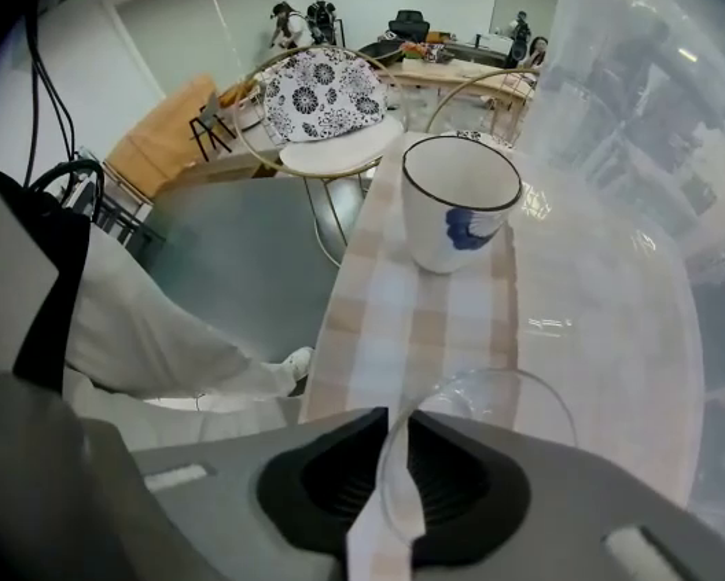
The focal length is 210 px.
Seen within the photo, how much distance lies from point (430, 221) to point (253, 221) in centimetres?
142.4

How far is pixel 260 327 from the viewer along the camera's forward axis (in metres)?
0.973

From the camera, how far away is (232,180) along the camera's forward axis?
1.631m

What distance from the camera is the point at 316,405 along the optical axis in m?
0.157

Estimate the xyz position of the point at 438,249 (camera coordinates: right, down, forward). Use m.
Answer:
(0.057, -0.032, 0.150)

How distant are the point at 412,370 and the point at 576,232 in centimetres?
28.2

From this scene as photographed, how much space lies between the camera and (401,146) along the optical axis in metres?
0.269

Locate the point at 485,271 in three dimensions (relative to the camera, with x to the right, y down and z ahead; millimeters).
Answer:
(121, -21, 183)

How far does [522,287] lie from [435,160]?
147mm

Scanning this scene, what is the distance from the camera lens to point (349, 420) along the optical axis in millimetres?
85

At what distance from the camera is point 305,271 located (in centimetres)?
104.8

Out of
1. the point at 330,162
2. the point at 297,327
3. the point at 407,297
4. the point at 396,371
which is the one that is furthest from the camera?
the point at 297,327

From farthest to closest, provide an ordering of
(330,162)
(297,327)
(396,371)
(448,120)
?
(448,120) → (297,327) → (330,162) → (396,371)

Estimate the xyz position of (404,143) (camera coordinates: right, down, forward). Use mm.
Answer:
(55, -218, 271)

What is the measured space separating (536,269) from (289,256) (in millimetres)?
1104

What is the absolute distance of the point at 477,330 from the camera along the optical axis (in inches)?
6.40

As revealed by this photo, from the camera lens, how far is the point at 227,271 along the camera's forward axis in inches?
45.51

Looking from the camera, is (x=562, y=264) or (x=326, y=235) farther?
(x=326, y=235)

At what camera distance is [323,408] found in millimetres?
156

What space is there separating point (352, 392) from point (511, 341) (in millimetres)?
148

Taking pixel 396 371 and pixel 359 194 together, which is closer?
pixel 396 371

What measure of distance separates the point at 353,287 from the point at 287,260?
3.268 feet

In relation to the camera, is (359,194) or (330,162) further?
(359,194)
